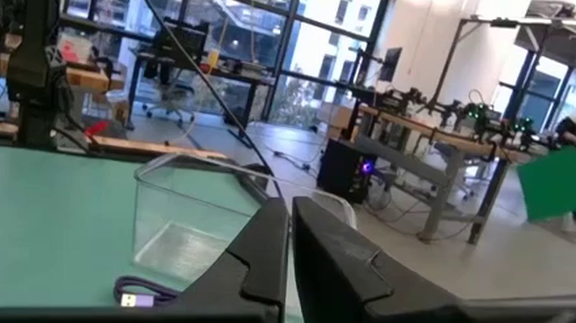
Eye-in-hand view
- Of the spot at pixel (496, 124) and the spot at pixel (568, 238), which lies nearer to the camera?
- Going with the spot at pixel (496, 124).
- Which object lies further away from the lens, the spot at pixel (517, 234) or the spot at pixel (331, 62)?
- The spot at pixel (331, 62) is farther.
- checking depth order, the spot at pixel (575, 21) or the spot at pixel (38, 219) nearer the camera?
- Pretty sure it's the spot at pixel (38, 219).
